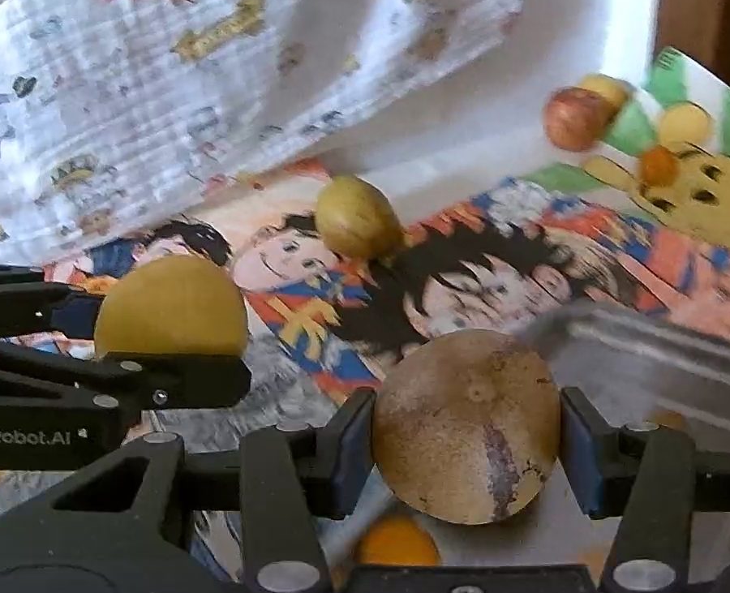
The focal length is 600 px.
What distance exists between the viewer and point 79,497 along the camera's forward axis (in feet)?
0.245

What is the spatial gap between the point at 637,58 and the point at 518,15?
0.564 ft

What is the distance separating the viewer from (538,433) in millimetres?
122

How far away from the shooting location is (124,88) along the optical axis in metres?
0.385

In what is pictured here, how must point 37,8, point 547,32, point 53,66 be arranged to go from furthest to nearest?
point 547,32, point 53,66, point 37,8

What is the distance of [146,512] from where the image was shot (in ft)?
0.230

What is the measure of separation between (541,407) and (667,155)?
1.519 ft

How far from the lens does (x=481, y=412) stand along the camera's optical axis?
0.122 m

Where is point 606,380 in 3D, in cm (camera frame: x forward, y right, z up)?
(32.9, 13.8, -5.0)

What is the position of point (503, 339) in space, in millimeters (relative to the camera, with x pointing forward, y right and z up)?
(136, 31, -10)

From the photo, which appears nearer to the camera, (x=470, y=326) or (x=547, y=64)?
(x=470, y=326)

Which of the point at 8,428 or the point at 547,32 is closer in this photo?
the point at 8,428

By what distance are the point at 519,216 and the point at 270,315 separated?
0.219 m

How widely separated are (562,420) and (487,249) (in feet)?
1.086

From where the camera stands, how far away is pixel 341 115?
490mm

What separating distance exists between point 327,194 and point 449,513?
339mm

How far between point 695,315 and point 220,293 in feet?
0.966

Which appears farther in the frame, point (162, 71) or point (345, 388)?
point (162, 71)

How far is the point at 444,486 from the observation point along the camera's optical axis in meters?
0.123

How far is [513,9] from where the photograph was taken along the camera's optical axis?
19.81 inches

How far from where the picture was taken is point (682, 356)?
32.7 centimetres

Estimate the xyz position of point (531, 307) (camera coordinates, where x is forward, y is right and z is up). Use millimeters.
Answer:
(393, 110, -8)

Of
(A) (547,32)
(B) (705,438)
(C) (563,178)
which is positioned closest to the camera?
(B) (705,438)
